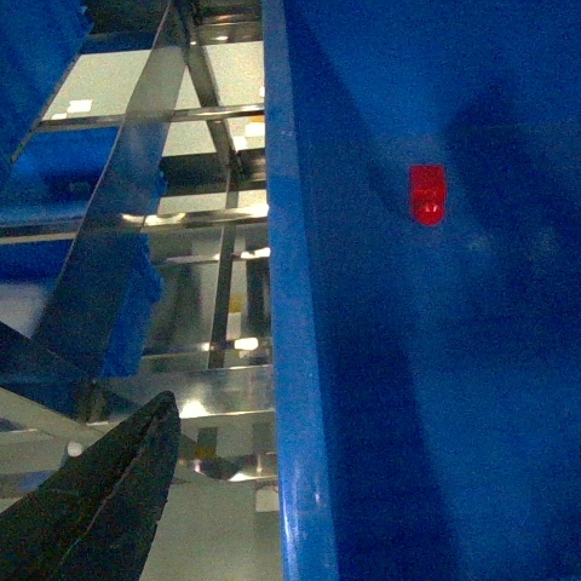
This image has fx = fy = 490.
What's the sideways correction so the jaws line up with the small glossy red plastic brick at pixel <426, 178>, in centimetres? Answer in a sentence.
Measured sideways from the fingers, the position of the small glossy red plastic brick at pixel <426, 178> is 7.1 centimetres right.
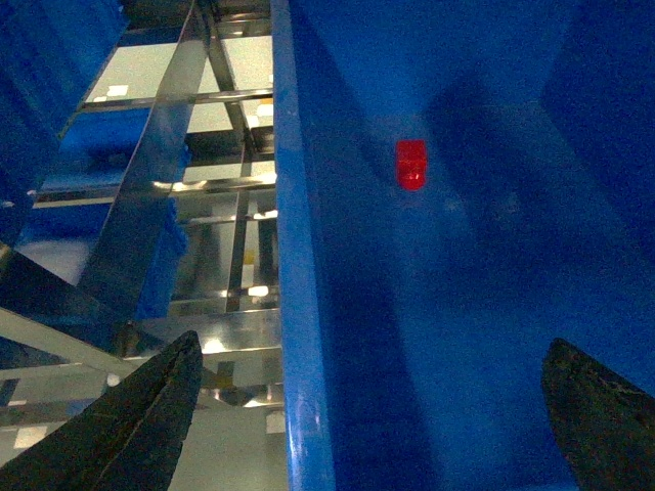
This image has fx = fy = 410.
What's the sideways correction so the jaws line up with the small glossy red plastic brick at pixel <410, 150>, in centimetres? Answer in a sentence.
Measured sideways from the fingers, the position of the small glossy red plastic brick at pixel <410, 150> is 7.1 centimetres right.
